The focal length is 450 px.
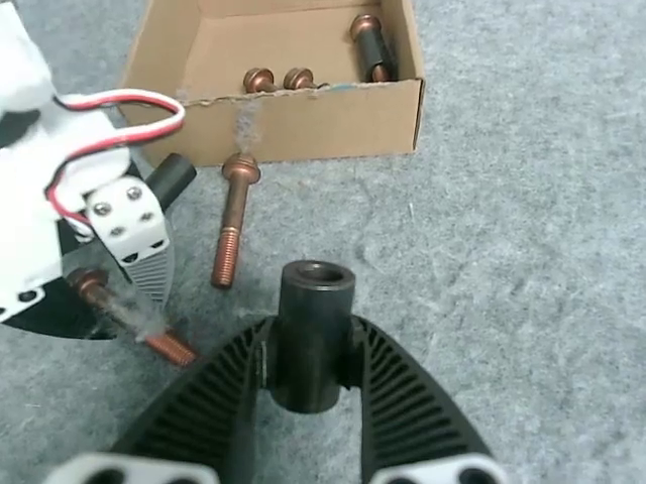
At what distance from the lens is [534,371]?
0.188 metres

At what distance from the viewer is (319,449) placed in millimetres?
177

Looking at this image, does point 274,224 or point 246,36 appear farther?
point 246,36

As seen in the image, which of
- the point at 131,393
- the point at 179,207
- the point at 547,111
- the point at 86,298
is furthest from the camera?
the point at 547,111

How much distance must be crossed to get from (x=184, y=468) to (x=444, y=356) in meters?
0.142

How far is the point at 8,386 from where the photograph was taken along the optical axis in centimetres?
19.9

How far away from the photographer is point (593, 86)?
28.0cm

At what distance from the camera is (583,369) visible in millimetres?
188

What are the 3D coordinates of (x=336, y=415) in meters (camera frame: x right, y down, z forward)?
(0.001, 0.070, 0.184)

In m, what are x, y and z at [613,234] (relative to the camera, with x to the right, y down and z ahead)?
(0.135, -0.004, 0.222)

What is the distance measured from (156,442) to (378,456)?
38mm

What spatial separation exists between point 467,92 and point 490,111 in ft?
0.068

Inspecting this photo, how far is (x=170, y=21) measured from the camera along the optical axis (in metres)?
0.288

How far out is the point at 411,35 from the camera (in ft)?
0.775

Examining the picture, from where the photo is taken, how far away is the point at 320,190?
0.248m

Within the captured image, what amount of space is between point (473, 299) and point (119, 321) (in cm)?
15.0

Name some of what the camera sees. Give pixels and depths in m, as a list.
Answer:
- grey carpet [526, 251]: 0.220 m
- black sleeve [315, 291]: 0.104 m
- spare sleeve [171, 176]: 0.242 m
- cardboard box [303, 126]: 0.237 m

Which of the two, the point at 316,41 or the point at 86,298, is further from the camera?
the point at 316,41
